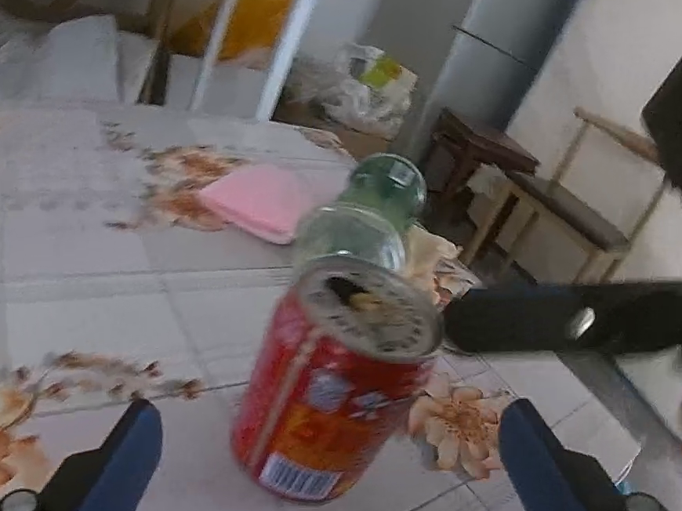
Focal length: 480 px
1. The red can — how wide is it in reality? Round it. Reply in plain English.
Roughly 6 centimetres.
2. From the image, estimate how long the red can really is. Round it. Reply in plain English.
10 centimetres.
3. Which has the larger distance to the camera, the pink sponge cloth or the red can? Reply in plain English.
The pink sponge cloth lies farther out.
